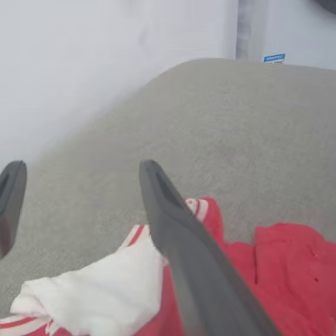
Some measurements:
The depth of the white sleeve at pixel [100, 298] is 21.2 cm.
The distance between the lens and the garment at pixel [311, 281] is 22.2 cm.
The estimated depth of point [51, 300] from the camera is 20.6 cm.
